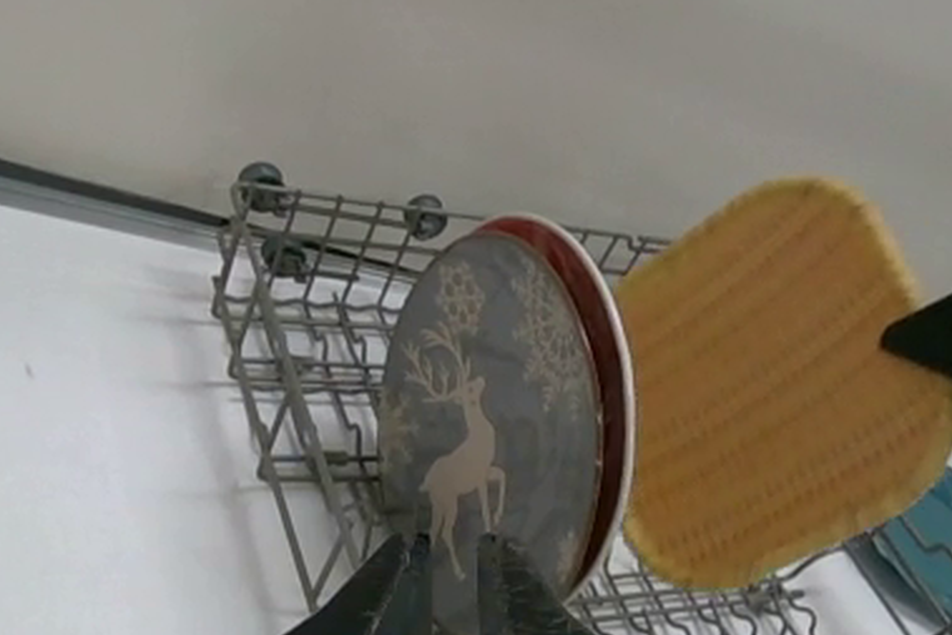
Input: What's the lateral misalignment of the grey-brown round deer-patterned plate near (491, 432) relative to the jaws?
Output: 0.7 cm to the right, roughly.
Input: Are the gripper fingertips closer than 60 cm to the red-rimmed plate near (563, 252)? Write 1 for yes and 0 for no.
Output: 1
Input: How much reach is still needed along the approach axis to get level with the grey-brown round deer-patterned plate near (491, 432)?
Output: Around 22.9 cm forward.
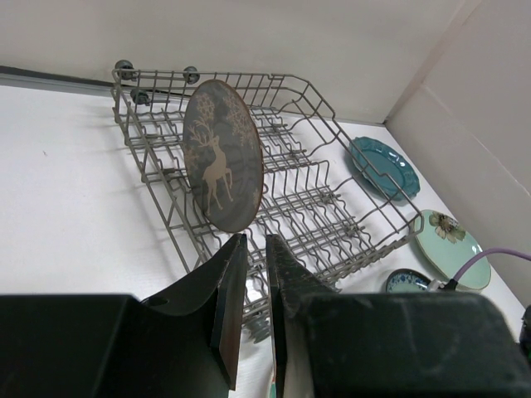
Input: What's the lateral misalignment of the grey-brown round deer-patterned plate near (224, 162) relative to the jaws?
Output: 5.1 cm to the left, roughly.
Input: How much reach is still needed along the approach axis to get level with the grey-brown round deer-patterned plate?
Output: Around 23.6 cm forward.
